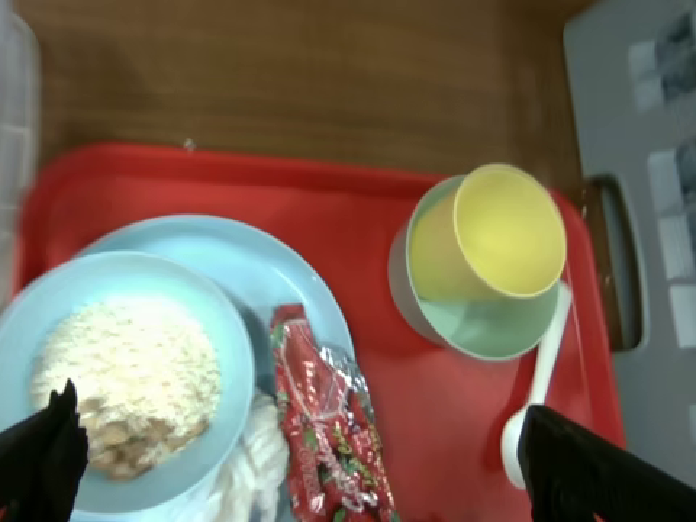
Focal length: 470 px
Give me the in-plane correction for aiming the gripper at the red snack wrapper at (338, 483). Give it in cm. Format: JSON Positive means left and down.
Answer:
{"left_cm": -2.1, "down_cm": 15.1}
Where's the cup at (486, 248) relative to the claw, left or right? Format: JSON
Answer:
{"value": "right"}
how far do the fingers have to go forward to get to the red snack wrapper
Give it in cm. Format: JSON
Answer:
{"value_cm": 10.8}
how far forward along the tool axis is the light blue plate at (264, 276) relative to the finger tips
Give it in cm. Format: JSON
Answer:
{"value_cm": 18.9}
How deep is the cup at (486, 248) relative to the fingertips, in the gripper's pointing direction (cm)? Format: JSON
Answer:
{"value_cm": 17.2}
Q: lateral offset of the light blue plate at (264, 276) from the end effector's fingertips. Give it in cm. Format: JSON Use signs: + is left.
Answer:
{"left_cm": 2.3}
